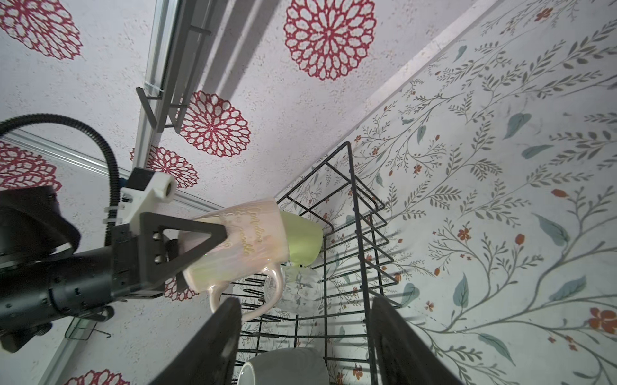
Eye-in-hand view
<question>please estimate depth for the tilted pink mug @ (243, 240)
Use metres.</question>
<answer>~0.242m.</answer>
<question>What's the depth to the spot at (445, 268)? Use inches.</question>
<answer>~10.0in.</answer>
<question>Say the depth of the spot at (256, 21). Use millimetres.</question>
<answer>~406mm.</answer>
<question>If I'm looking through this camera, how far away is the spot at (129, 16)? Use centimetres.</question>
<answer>~40.0cm.</answer>
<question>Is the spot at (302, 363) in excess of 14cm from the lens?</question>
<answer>Yes.</answer>
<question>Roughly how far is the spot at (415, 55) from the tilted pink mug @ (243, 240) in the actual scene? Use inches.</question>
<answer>~18.1in.</answer>
